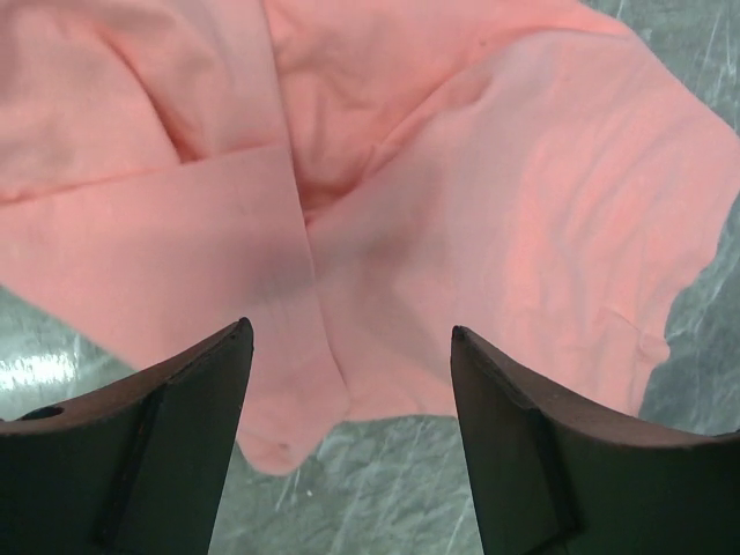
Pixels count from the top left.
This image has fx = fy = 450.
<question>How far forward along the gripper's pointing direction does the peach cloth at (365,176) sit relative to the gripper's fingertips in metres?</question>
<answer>0.125</answer>
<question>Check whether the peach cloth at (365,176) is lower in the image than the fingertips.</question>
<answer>no</answer>
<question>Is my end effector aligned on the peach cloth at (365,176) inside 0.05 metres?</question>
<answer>yes</answer>
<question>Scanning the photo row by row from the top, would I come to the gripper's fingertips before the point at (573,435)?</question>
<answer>yes</answer>
